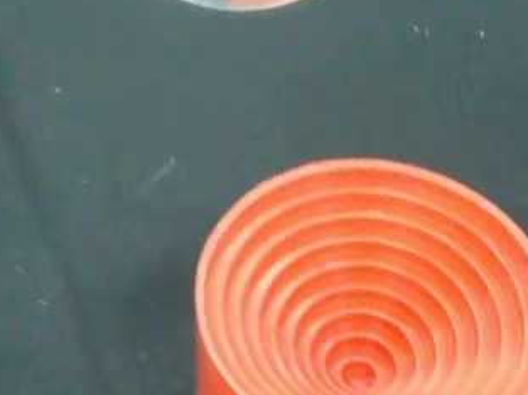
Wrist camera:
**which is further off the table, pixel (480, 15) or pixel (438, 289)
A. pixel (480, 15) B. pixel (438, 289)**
B

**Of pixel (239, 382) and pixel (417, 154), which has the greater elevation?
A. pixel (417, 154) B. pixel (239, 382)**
B

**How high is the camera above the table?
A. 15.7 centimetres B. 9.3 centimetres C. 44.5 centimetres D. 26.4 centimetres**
D

